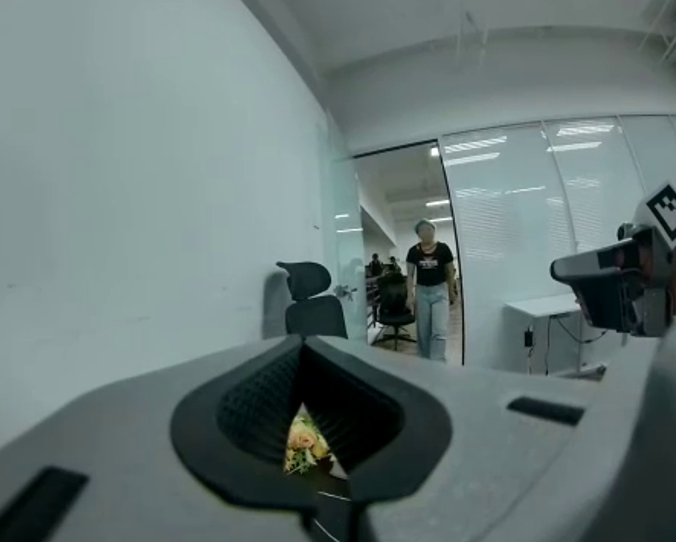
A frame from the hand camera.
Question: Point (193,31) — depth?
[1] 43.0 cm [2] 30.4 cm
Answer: [1] 43.0 cm

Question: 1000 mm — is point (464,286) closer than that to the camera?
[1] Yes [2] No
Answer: [2] No

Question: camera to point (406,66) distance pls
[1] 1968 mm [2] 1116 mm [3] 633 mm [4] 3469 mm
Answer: [1] 1968 mm

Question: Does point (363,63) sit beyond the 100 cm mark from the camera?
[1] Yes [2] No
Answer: [1] Yes

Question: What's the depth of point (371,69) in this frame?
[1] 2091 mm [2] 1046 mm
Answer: [1] 2091 mm

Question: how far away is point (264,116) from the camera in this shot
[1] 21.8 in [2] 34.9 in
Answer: [2] 34.9 in

